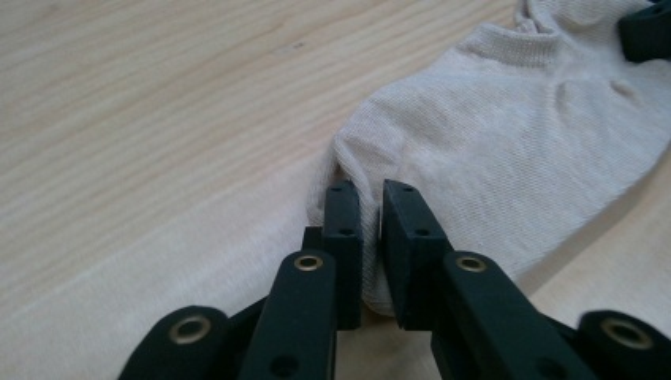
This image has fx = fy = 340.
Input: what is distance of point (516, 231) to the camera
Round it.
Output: Somewhere near 10 cm.
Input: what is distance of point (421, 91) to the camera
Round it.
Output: Somewhere near 12 cm.
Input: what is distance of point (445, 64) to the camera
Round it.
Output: Somewhere near 16 cm.
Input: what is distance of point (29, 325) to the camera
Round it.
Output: Somewhere near 10 cm.
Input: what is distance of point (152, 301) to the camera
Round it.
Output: Somewhere near 11 cm.
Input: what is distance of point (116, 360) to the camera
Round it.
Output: Somewhere near 10 cm.
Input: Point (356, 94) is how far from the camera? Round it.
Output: It's about 16 cm away.
